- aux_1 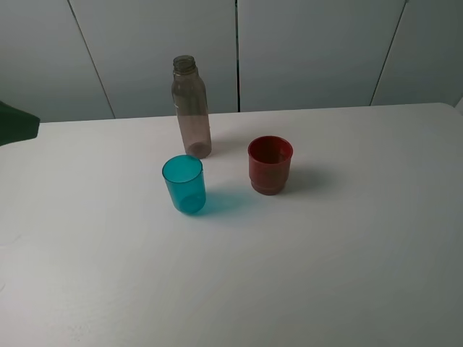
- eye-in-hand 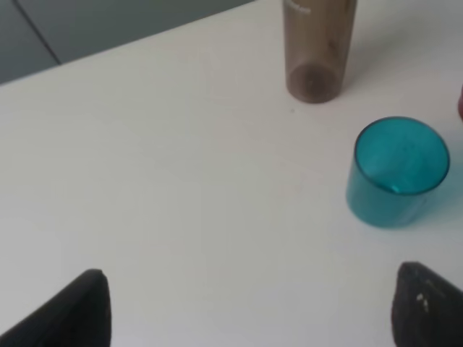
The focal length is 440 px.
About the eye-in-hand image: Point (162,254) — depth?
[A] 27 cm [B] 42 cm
[B]

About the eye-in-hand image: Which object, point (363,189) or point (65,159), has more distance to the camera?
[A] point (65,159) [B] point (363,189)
[A]

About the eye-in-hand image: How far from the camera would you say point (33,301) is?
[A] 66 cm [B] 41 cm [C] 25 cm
[B]

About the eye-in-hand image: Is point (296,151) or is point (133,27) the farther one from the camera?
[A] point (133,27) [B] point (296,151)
[A]

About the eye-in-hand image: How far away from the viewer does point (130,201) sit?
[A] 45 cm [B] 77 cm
[A]

